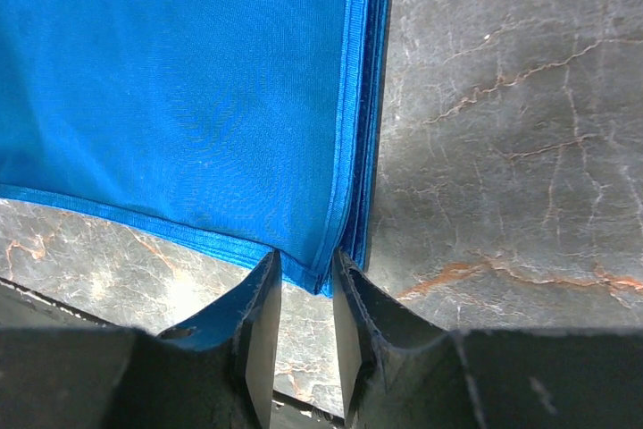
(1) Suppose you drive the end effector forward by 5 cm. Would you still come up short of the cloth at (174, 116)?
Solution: yes
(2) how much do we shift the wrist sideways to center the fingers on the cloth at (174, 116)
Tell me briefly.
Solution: Estimate: 6.0 cm left.
